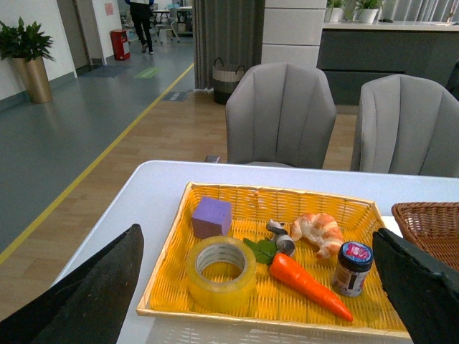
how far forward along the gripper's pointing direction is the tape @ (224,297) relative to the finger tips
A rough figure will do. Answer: 19 centimetres
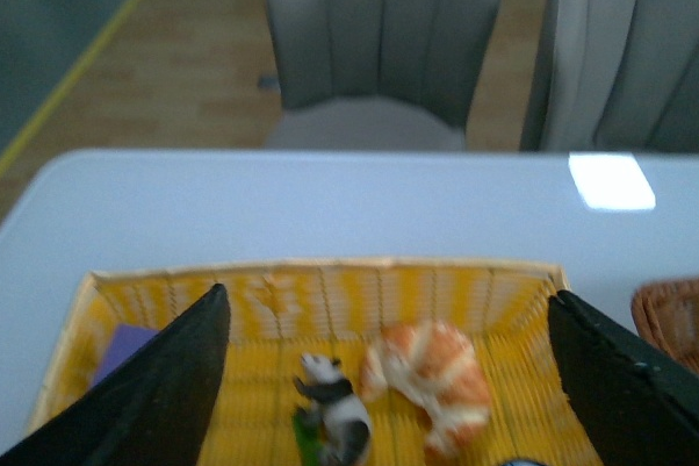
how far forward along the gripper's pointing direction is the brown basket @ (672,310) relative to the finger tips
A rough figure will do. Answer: 20 centimetres
